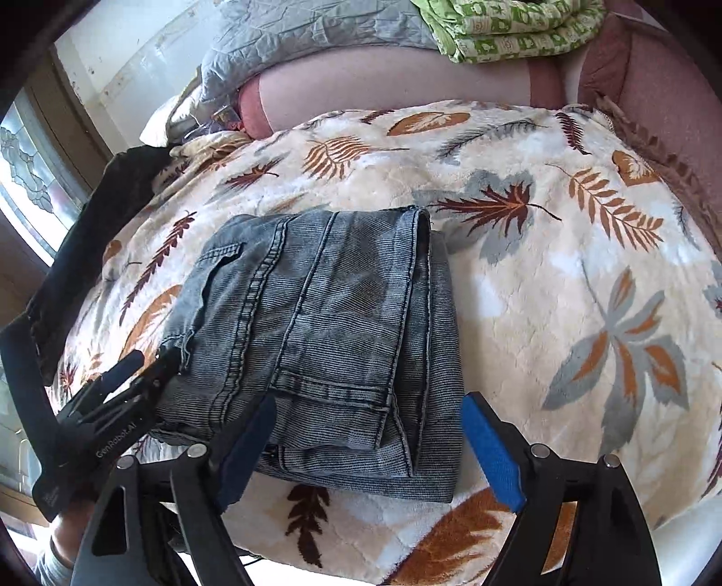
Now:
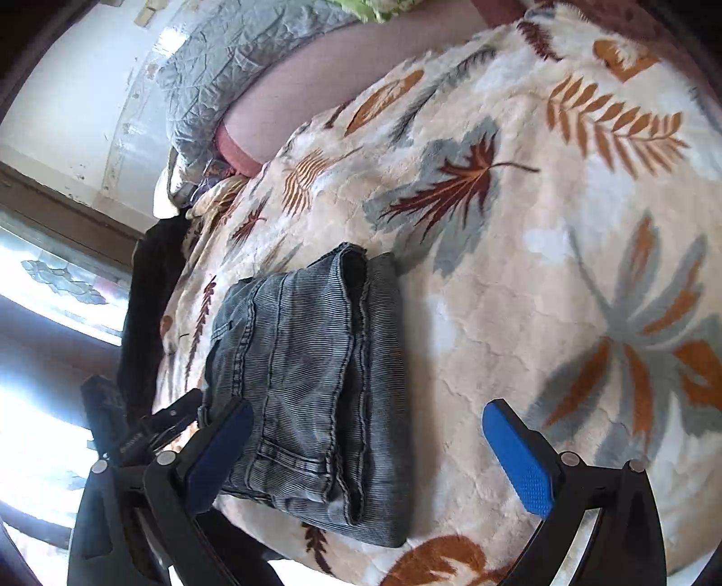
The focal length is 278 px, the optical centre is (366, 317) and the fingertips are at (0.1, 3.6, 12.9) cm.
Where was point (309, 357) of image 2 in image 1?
[360, 289]
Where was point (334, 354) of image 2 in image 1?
[391, 296]
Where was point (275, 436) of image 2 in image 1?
[298, 365]
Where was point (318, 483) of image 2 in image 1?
[368, 423]
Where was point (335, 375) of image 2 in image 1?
[393, 313]
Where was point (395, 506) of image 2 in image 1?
[456, 451]
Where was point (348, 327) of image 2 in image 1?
[409, 275]
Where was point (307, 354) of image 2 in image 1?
[357, 286]
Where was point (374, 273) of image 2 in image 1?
[435, 241]
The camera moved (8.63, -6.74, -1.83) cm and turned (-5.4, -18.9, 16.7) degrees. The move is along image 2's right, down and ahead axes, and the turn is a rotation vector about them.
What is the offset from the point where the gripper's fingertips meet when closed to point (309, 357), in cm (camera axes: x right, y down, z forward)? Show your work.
Match in image 1: (360, 289)
Lens distortion: small
With the camera's turn undone = (360, 289) rotated by (5.4, 18.9, -16.7) degrees = (441, 250)
Disparity in x = 441 - 309 = 132 px
Pixels from centre = 441 - 366 = 75 px
Depth = (focal length * move right - pixels from centre * move ahead) / disparity = (278 * 8.63 - 75 * (-1.83)) / 132 = (2399.14 - (-137.25)) / 132 = 2536.39 / 132 = 19.2 cm
Right of the camera = (x - centre x) * depth / focal length = (309 - 366) * 19.2 / 278 = -3.9 cm
Down from the camera = (y - centre y) * depth / focal length = (357 - 317) * 19.2 / 278 = 2.8 cm
Offset = (right, down, depth) - fingertips = (-3.9, 2.8, 19.2) - (0.1, 3.6, 12.9) = (-4.0, -0.8, 6.3) cm
Between the fingers? no
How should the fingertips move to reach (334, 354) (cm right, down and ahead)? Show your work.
Match in image 1: (391, 296)
Lens distortion: small
With the camera's turn undone = (391, 296) rotated by (5.4, 18.9, -16.7) degrees = (477, 245)
Disparity in x = 477 - 334 = 143 px
Pixels from centre = 477 - 366 = 111 px
Depth = (focal length * move right - pixels from centre * move ahead) / disparity = (278 * 8.63 - 111 * (-1.83)) / 143 = (2399.14 - (-203.13)) / 143 = 2602.27 / 143 = 18.2 cm
Right of the camera = (x - centre x) * depth / focal length = (334 - 366) * 18.2 / 278 = -2.1 cm
Down from the camera = (y - centre y) * depth / focal length = (354 - 317) * 18.2 / 278 = 2.4 cm
Offset = (right, down, depth) - fingertips = (-2.1, 2.4, 18.2) - (0.1, 3.6, 12.9) = (-2.2, -1.2, 5.3) cm
Between the fingers? no
